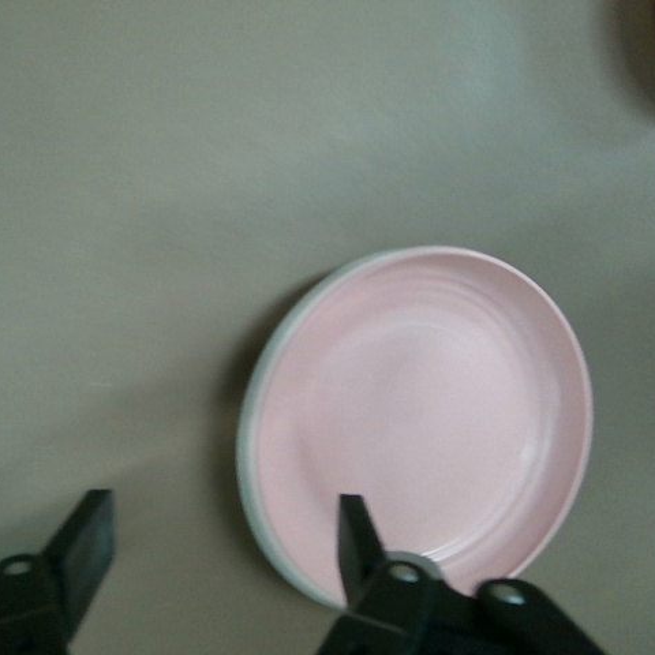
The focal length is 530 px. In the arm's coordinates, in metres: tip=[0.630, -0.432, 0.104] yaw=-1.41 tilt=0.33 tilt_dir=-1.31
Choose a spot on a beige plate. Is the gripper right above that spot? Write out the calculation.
Beige plate: at (258, 452)
Spot straight below the gripper: (169, 449)
Offset right in the picture ≈ 0.039 m
Offset up in the picture ≈ 0.001 m
Picture right, in the arm's axes = (cos(yaw), sin(yaw)) = (cos(-1.41), sin(-1.41)) = (0.160, -0.987)
Picture up, in the arm's axes = (-sin(yaw), cos(yaw)) = (0.987, 0.160)
Move = offset right · picture right + offset up · picture up = 0.039 · (0.160, -0.987) + 0.001 · (0.987, 0.160) = (0.007, -0.038) m
Target = tip + move = (0.630, -0.432) + (0.007, -0.038) = (0.637, -0.470) m
Distance to move = √(0.007² + (-0.038)²) = 0.039 m
Lined up (within 0.02 m)? 0.039 ≥ 0.02, so no
